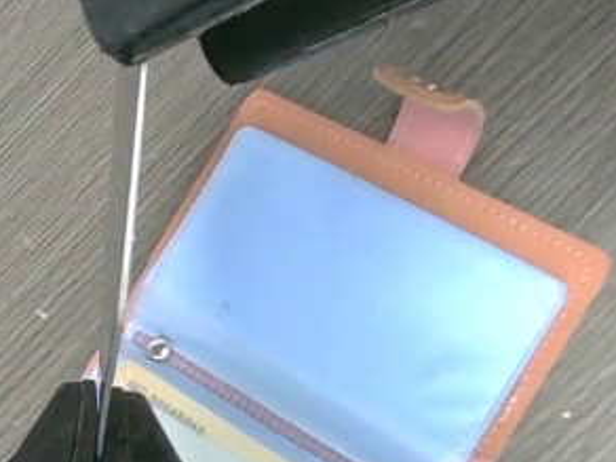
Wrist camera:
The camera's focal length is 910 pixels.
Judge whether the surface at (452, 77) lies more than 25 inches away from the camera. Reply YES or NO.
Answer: NO
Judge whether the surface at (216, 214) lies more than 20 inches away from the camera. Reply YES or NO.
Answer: NO
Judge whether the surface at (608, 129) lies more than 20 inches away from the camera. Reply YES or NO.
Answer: NO
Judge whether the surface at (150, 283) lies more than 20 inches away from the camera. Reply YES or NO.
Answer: NO
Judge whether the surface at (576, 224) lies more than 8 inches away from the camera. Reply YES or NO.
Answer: YES
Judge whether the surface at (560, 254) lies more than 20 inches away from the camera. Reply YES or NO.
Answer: NO
